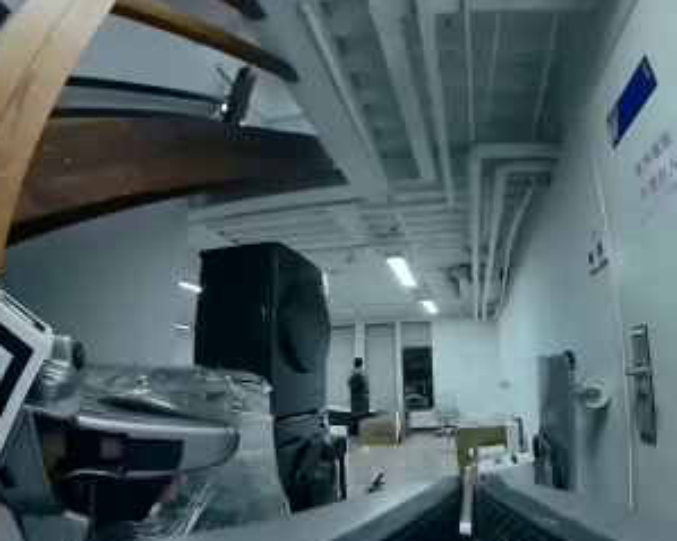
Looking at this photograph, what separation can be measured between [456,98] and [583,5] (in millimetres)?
883

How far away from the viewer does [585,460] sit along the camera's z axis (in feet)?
3.733

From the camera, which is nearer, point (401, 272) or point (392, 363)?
point (401, 272)

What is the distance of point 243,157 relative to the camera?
137.2cm

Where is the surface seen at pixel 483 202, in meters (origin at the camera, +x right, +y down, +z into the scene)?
(1.007, -0.515, 2.318)

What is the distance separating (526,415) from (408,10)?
3.523m

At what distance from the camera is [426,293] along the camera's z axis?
432.3cm

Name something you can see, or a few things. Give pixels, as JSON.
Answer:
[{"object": "key", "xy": [465, 503]}]

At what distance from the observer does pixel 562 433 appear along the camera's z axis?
1032 millimetres

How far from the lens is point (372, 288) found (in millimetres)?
4587

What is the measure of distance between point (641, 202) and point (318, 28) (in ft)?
4.541

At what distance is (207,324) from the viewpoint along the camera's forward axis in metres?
1.781

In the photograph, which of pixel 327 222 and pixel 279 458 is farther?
pixel 327 222

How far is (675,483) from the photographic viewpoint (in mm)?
442

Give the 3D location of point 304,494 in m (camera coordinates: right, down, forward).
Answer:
(-0.247, 1.128, 1.639)

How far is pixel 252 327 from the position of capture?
1.667 m

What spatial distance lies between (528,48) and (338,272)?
3355mm

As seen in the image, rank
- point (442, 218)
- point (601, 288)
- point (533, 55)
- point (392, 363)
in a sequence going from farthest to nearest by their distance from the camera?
point (392, 363)
point (442, 218)
point (533, 55)
point (601, 288)
